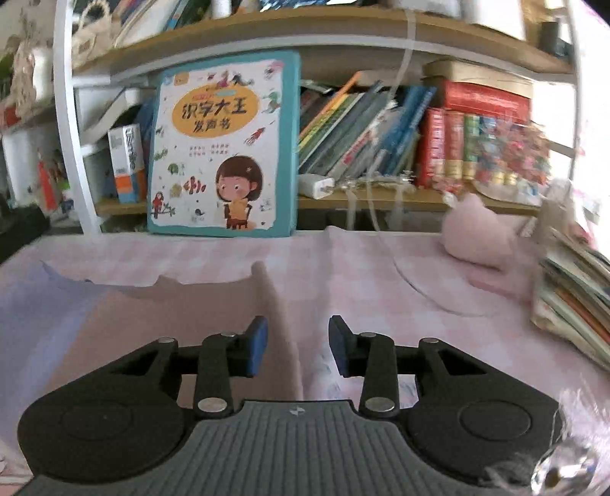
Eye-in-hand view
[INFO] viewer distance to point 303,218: 0.442 metres
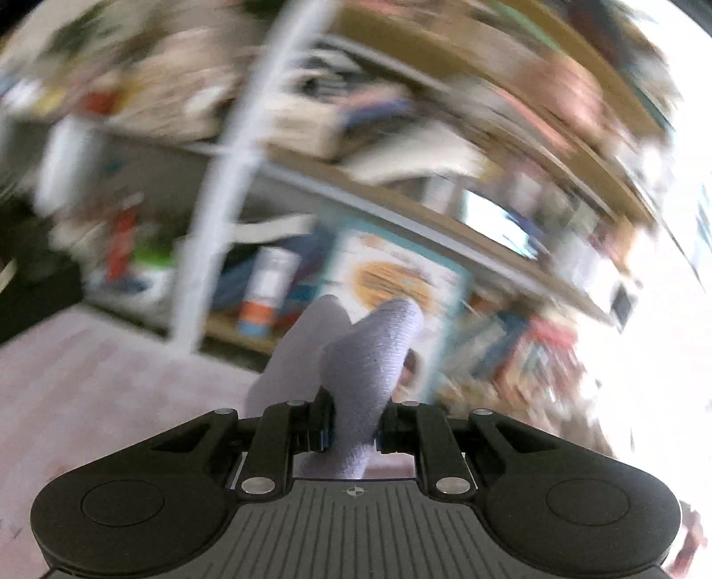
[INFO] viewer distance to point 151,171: 0.636 metres
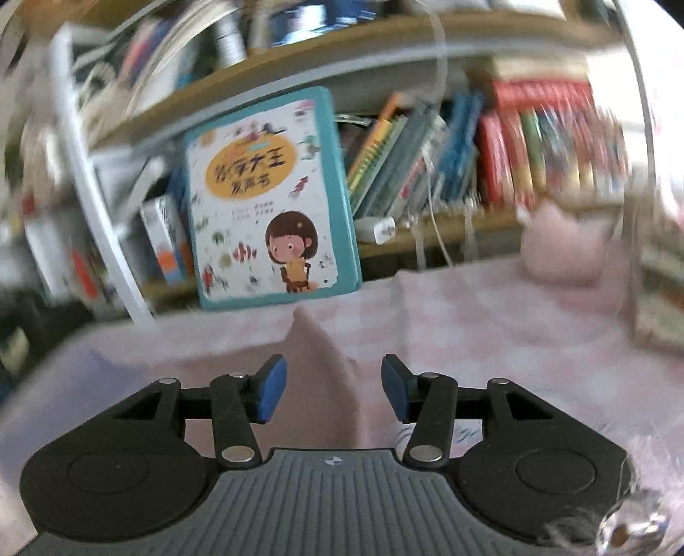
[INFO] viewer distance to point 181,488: 0.043 metres
